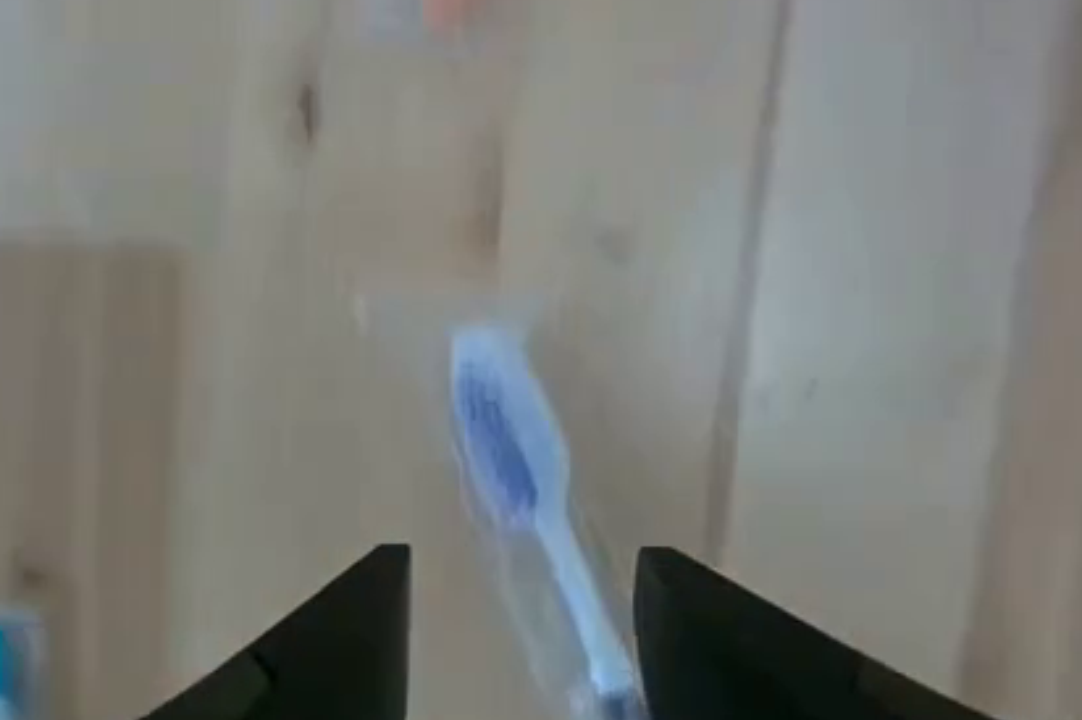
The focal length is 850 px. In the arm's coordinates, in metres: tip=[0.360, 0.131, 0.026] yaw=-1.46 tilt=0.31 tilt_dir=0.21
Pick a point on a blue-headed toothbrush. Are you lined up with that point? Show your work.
Blue-headed toothbrush: at (529, 495)
Spot straight below the gripper: (512, 532)
Offset right in the picture ≈ 0.003 m
Offset up in the picture ≈ 0.006 m
Picture right, in the arm's axes = (cos(yaw), sin(yaw)) = (cos(-1.46), sin(-1.46)) = (0.111, -0.994)
Picture up, in the arm's axes = (-sin(yaw), cos(yaw)) = (0.994, 0.111)
Move = offset right × picture right + offset up × picture up = 0.003 × (0.111, -0.994) + 0.006 × (0.994, 0.111) = (0.006, -0.002) m
New position = tip + move = (0.360, 0.131) + (0.006, -0.002) = (0.366, 0.129) m
Distance to move = √(0.006² + (-0.002)²) = 0.006 m
Lined up (within 0.02 m)? 0.006 < 0.02, so yes
